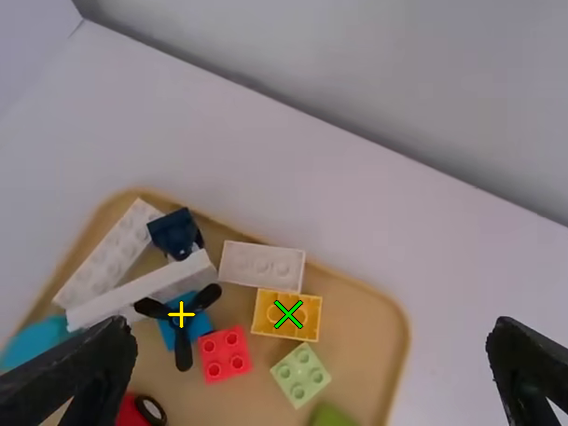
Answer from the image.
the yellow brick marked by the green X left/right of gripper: left
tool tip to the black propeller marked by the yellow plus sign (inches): 7.5
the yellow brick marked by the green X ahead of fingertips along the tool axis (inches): 5.3
